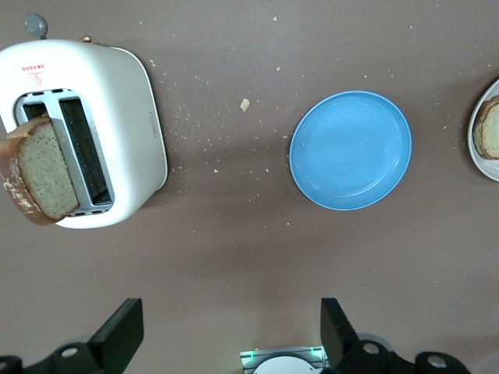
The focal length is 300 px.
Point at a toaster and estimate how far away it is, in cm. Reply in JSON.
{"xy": [90, 86], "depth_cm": 32.6}
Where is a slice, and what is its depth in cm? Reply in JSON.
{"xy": [33, 167], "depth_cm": 30.4}
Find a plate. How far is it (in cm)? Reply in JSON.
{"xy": [351, 148], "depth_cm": 50.5}
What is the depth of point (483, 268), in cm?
59.1
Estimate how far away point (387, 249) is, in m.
0.58
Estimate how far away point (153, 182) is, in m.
0.45
